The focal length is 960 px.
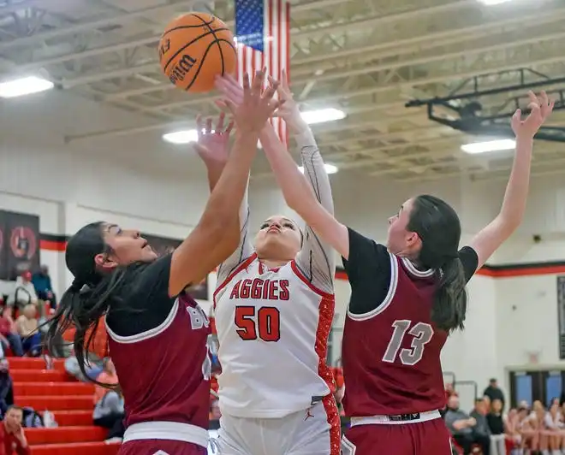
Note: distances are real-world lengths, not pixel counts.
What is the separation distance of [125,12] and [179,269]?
484 inches

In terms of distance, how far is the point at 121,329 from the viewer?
3482mm

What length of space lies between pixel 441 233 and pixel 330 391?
109 centimetres

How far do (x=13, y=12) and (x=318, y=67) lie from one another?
542cm

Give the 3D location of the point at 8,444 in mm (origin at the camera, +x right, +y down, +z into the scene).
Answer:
(-3222, 2557, 11258)

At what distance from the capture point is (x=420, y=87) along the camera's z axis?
65.2 feet

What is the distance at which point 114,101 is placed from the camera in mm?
20484

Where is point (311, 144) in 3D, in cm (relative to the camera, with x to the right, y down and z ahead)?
(13, -38, 439)

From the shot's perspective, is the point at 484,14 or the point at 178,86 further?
the point at 484,14

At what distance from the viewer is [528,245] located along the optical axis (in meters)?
26.5

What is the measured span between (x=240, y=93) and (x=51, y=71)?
52.1ft

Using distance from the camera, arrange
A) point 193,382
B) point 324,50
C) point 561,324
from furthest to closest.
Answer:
point 561,324
point 324,50
point 193,382

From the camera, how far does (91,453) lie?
43.4ft

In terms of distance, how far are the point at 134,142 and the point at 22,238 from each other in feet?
12.6

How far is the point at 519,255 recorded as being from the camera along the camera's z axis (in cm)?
2672

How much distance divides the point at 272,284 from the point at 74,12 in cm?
1189

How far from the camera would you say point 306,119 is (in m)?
18.8

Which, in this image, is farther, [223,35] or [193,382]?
[223,35]

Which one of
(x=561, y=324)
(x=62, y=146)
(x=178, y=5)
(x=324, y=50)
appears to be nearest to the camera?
(x=178, y=5)

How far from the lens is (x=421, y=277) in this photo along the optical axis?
388 centimetres

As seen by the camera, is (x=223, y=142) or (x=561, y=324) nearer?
(x=223, y=142)

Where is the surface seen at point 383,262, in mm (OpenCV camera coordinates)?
(405, 139, 3818)

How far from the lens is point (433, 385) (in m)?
3.91
